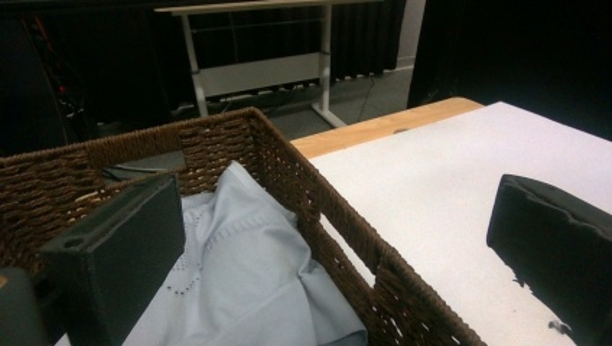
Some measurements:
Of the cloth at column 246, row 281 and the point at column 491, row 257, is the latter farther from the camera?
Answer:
yes
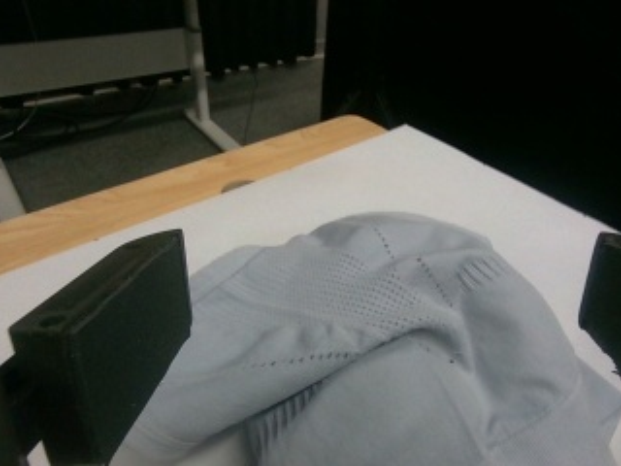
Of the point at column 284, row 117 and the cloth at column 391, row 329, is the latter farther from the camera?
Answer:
no
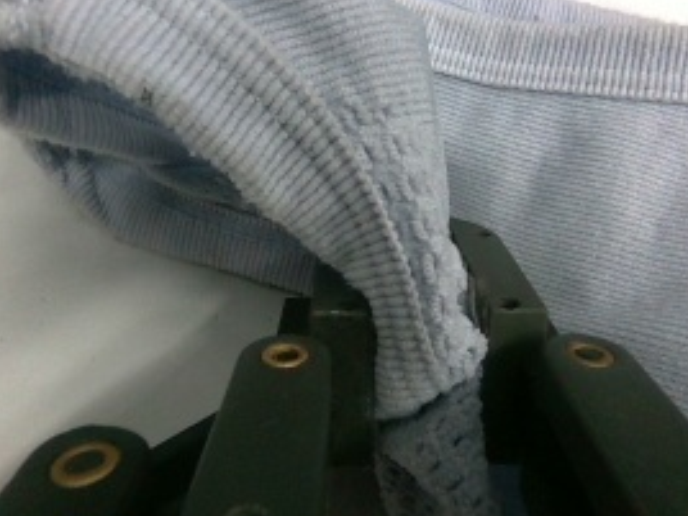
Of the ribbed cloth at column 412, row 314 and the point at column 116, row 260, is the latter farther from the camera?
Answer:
yes
